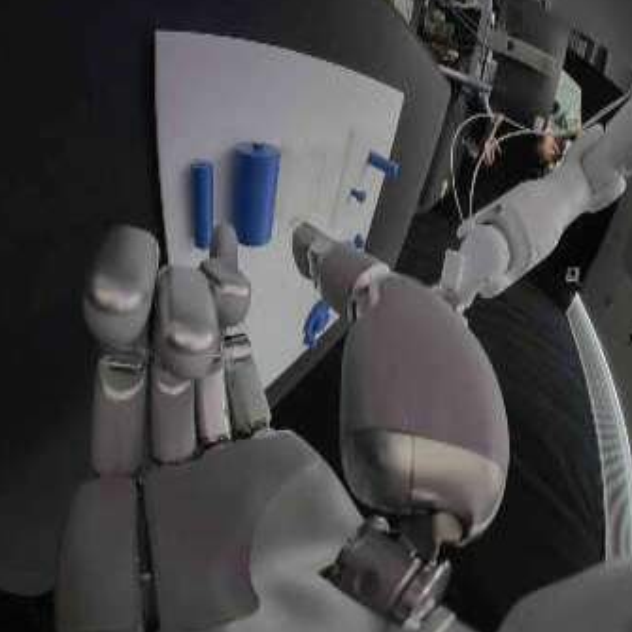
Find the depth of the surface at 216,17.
9.5 centimetres.
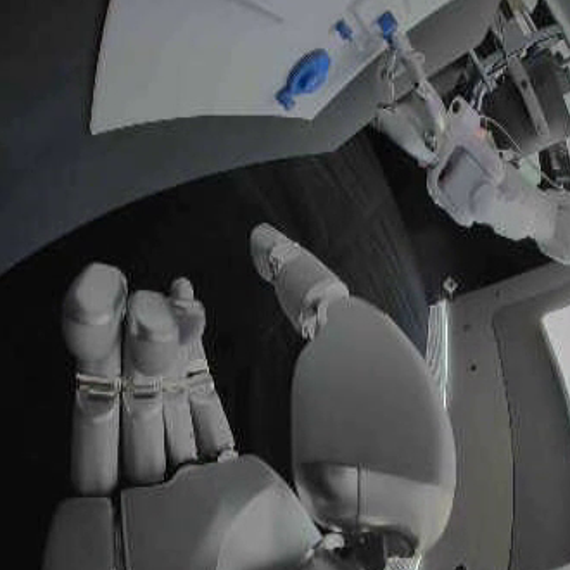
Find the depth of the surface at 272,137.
41.6 centimetres.
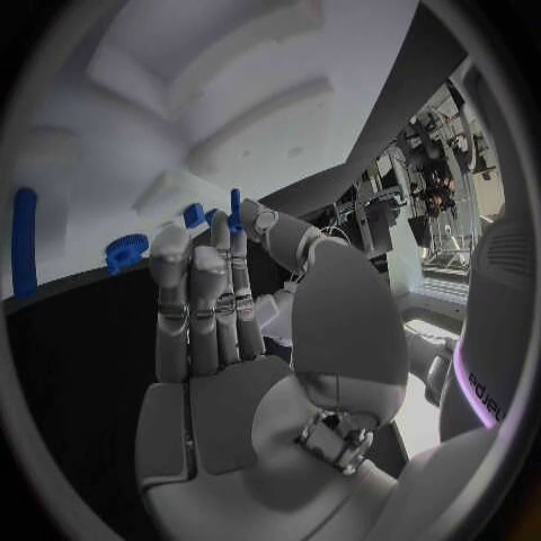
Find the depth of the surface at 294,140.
11.1 centimetres.
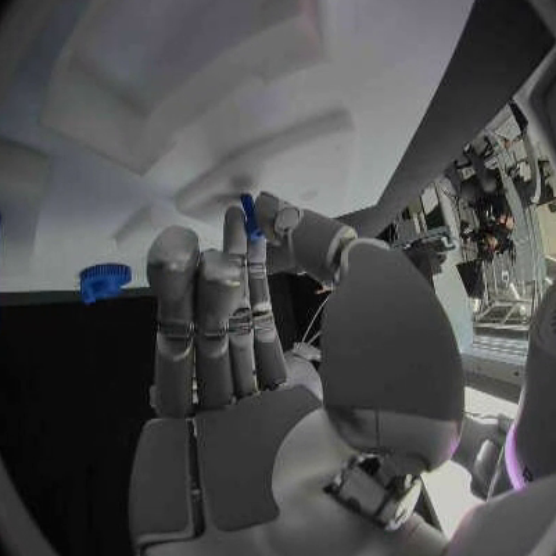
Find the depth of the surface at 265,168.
9.6 centimetres.
